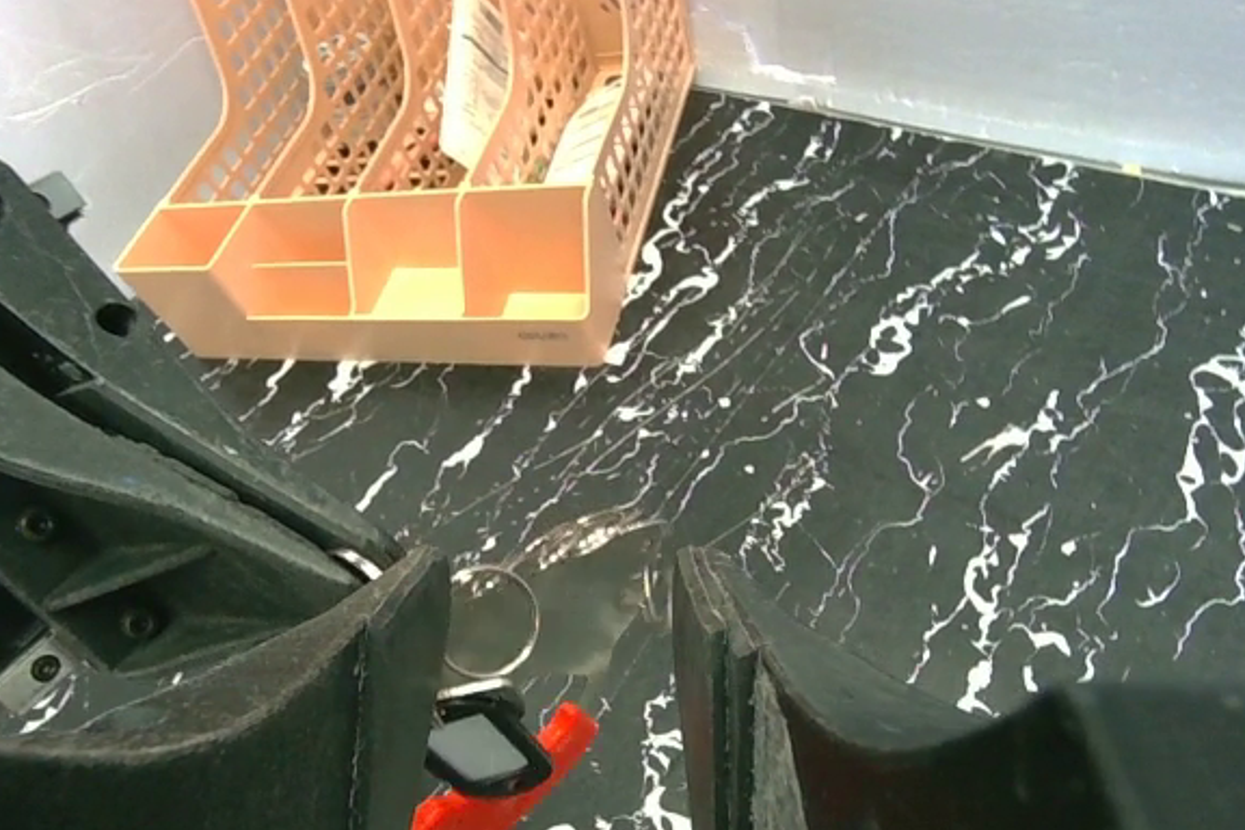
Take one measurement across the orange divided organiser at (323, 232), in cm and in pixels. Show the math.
Real span ≈ 33.6 cm
Opposite edges: (206, 144), (664, 153)
Span in pixels = √((664 − 206)² + (153 − 144)²) = 458 px
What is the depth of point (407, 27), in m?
0.580
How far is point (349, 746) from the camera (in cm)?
8.8
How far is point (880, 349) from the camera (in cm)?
47.6
